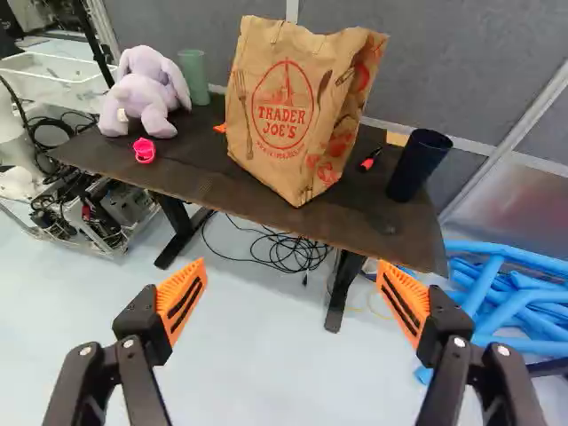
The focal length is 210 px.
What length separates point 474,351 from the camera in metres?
0.10

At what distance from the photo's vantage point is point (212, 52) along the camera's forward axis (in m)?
0.91

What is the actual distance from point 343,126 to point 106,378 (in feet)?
1.59

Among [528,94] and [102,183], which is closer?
[528,94]

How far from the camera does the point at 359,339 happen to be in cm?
91.4

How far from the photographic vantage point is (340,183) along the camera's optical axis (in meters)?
0.60

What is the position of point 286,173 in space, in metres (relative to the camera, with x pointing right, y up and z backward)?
(-0.015, 0.116, -0.512)

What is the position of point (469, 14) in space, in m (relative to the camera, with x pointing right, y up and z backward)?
(0.547, 0.642, -0.622)

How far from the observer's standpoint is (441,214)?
1052 mm

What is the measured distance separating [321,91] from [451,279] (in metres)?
1.15

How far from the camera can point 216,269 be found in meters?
1.06

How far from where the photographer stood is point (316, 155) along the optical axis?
1.437ft

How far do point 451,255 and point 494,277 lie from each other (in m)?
0.20

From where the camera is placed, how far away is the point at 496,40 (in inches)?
25.20

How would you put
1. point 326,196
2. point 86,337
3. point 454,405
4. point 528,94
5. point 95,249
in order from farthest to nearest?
point 95,249, point 86,337, point 528,94, point 326,196, point 454,405

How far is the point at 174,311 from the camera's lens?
128mm

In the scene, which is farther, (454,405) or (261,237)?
(261,237)

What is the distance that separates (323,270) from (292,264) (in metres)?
0.17

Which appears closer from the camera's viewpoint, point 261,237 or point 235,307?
point 235,307

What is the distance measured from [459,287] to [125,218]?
1.70 m

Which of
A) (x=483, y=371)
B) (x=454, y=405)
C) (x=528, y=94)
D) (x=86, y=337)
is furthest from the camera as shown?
(x=86, y=337)

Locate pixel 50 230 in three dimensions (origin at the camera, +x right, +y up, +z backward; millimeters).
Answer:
(-1201, -43, -1015)

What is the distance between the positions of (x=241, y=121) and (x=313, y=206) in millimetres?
289
